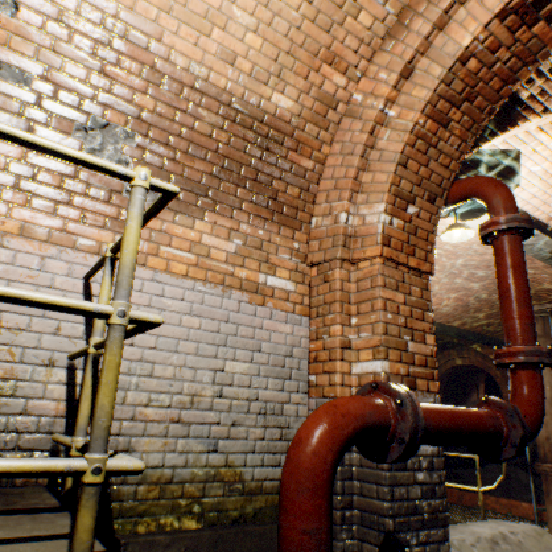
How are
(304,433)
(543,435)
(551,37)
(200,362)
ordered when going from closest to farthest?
(304,433), (200,362), (551,37), (543,435)

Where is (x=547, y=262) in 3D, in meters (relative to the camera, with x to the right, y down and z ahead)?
(5.01, -0.24, 8.09)

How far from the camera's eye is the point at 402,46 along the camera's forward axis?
3.44 m

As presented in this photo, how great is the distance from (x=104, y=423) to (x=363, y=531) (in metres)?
2.39

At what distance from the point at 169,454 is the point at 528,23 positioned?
3860 millimetres

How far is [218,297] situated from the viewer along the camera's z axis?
3195mm

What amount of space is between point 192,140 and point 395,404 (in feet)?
7.73

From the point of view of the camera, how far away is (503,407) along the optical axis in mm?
2603

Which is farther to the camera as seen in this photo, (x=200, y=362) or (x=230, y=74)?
(x=230, y=74)

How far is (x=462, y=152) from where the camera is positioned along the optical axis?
12.2 feet

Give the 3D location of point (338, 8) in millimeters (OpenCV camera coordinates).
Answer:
(478, -2072, 3351)

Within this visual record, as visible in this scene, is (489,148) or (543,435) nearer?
(489,148)

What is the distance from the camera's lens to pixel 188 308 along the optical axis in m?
3.03

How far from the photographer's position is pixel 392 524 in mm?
2783

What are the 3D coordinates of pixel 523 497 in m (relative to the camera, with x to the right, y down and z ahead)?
(7.68, 6.92, 13.40)

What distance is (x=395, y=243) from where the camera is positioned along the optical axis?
347cm

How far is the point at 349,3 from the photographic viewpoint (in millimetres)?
3352

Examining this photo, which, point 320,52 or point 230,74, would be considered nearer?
point 230,74

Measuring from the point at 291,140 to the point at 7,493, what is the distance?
10.3ft

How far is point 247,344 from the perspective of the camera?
128 inches

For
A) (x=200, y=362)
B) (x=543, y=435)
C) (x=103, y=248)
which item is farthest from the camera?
(x=543, y=435)

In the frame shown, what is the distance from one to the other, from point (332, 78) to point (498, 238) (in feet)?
6.17

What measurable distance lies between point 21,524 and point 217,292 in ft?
6.37
